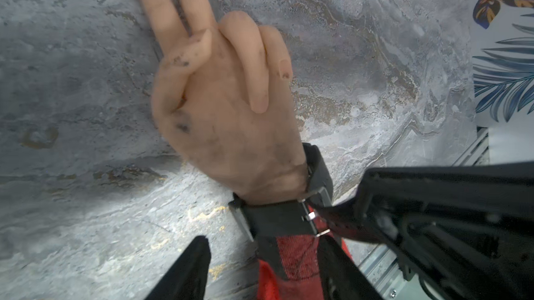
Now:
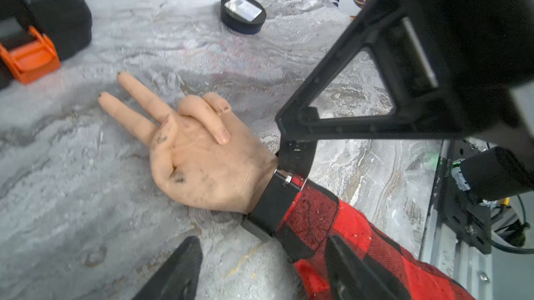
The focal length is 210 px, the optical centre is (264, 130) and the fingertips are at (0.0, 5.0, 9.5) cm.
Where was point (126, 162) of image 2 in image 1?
[114, 22]
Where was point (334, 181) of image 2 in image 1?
[338, 171]
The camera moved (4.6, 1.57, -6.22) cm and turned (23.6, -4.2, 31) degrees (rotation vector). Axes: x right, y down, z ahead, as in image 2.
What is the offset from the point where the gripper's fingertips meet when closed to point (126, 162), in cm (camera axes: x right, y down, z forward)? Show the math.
In image 1: (114, 22)
Lens distortion: small, but non-square pixels can throw off triangulation
Estimated depth ≈ 20.1 cm
Right of the camera = (x - centre x) * depth / focal length = (126 - 264) * 20.1 / 210 = -13.2 cm
Down from the camera = (y - centre y) * depth / focal length = (162 - 130) * 20.1 / 210 = 3.1 cm
From the fingertips = (right, down, depth) - fingertips = (-13.2, 3.1, 20.1) - (0.0, 5.0, 9.5) = (-13.2, -1.9, 10.6) cm
Would closing now pinch that exact spot? no
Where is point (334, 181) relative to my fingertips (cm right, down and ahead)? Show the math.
In image 1: (338, 171)
Lens distortion: small
With the camera's turn undone = (338, 171) rotated by (-23.6, 4.2, -31) degrees = (405, 212)
Shift in x = 405 - 334 = 71 px
Pixels from centre = 405 - 264 = 141 px
Depth = (focal length * move right - pixels from centre * move ahead) / shift = (210 * 4.6 - 141 * (-6.22)) / 71 = (966 - (-877.02)) / 71 = 1843.02 / 71 = 26.0 cm
Right of the camera ≈ 8.7 cm
Down from the camera ≈ 6.0 cm
From the fingertips = (right, down, depth) - fingertips = (8.7, 6.0, 26.0) - (0.0, 5.0, 9.5) = (8.7, 1.0, 16.5) cm
Would closing now pinch that exact spot? no
